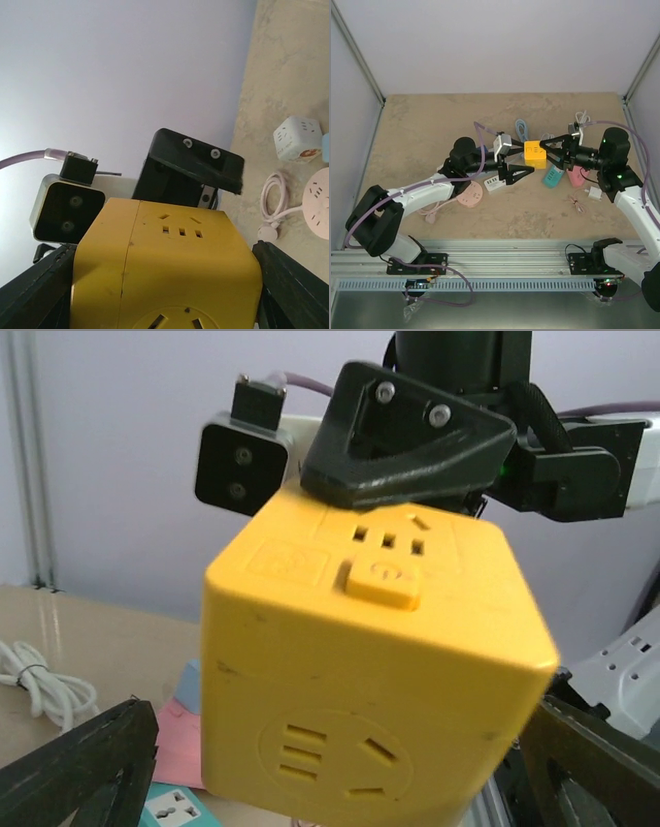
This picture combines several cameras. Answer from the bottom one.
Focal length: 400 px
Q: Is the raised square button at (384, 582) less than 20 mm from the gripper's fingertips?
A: No
